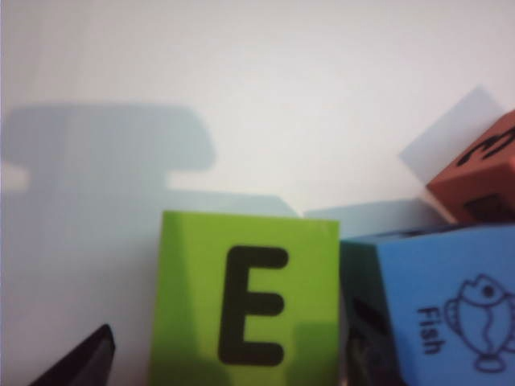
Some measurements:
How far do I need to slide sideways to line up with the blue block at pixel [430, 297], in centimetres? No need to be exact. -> 5 cm right
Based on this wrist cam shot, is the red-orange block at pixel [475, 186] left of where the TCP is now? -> no
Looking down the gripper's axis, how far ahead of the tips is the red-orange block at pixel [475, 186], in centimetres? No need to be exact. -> 5 cm
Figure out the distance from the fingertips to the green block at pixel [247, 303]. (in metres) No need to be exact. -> 0.01 m
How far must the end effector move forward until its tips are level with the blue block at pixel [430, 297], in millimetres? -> 9 mm
